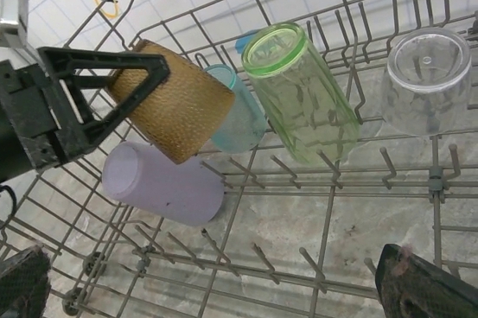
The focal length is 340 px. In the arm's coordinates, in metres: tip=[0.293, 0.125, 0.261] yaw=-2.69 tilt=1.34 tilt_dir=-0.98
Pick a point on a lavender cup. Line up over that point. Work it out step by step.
Lavender cup: at (162, 183)
Where the gripper would land: below the image
Gap right in the image ≈ -0.130 m
Gap up in the image ≈ 0.181 m
Image right, in the arm's axes = (cos(yaw), sin(yaw)) = (cos(-2.69), sin(-2.69)) = (-0.900, -0.436)
Image up, in the arm's axes = (-sin(yaw), cos(yaw)) = (0.436, -0.900)
Move = gap right * image right + gap up * image up = -0.130 * (-0.900, -0.436) + 0.181 * (0.436, -0.900) = (0.196, -0.106) m
New position = tip + move = (0.293, 0.125) + (0.196, -0.106) = (0.489, 0.019) m
Distance to move = sqrt(0.196^2 + (-0.106)^2) = 0.223 m
Lined up to begin with (within 0.02 m)? 0.223 >= 0.02, so no
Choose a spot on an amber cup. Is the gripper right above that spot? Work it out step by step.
Amber cup: at (170, 109)
Where the gripper would land: below the image
Gap right in the image ≈ -0.050 m
Gap up in the image ≈ 0.143 m
Image right, in the arm's axes = (cos(yaw), sin(yaw)) = (cos(-2.69), sin(-2.69)) = (-0.900, -0.436)
Image up, in the arm's axes = (-sin(yaw), cos(yaw)) = (0.436, -0.900)
Move = gap right * image right + gap up * image up = -0.050 * (-0.900, -0.436) + 0.143 * (0.436, -0.900) = (0.107, -0.107) m
New position = tip + move = (0.293, 0.125) + (0.107, -0.107) = (0.400, 0.018) m
Distance to move = sqrt(0.107^2 + (-0.107)^2) = 0.151 m
Lined up (within 0.02 m)? 0.151 >= 0.02, so no
